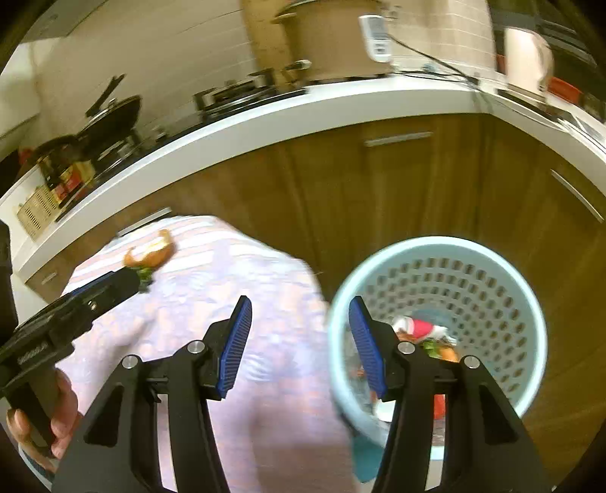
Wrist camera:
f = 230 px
* **pixel (299, 275) distance from viewpoint:** 25 cm
* **the brown cabinet doors at (378, 197) to pixel (403, 336) depth separation:** 11 cm
* **depth diff pixel (163, 131) - pixel (135, 346):** 18 cm
* **further back: pixel (130, 185) or pixel (500, 278):** pixel (130, 185)
* **pixel (135, 208) camera range:** 35 cm
